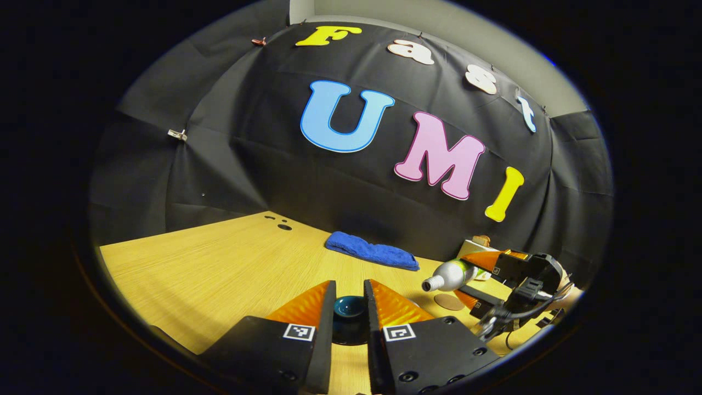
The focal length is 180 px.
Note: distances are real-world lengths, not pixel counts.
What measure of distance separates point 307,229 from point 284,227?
11.2 centimetres

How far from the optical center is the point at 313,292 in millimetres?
109

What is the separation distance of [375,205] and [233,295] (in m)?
0.613

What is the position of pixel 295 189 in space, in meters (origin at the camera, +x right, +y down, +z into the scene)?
(-0.250, -0.058, 0.720)

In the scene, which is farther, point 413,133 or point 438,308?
point 413,133

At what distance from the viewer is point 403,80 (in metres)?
0.621

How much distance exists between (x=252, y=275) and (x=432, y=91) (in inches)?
39.59

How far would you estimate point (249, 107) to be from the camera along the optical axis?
56.3 centimetres

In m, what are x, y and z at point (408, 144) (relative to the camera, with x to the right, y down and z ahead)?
(0.218, -0.263, 0.667)

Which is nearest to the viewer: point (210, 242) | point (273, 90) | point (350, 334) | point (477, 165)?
point (350, 334)

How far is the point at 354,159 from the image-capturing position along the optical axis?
0.676 metres

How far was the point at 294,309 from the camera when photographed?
3.11 inches

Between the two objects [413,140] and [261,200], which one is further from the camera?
[261,200]

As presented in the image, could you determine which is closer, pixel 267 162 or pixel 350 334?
pixel 350 334

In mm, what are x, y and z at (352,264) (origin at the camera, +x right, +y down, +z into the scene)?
(-5, 211, 500)

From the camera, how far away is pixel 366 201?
71.5 centimetres

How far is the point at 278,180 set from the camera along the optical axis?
0.703m

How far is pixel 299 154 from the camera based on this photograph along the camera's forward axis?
26.14 inches

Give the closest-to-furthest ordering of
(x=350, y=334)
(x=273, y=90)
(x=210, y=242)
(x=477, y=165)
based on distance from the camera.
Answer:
(x=350, y=334), (x=210, y=242), (x=273, y=90), (x=477, y=165)

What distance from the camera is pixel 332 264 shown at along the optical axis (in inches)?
18.11

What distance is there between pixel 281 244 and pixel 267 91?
0.726 metres

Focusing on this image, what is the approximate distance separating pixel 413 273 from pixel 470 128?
77.2cm

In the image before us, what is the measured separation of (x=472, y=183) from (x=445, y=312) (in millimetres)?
638
